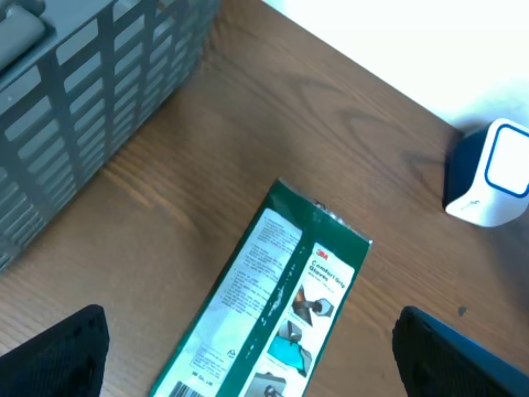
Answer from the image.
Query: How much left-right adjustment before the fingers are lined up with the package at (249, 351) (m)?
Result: 0.002 right
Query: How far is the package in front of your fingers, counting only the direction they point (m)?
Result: 0.180
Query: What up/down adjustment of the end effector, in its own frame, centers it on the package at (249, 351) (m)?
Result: 0.219 down
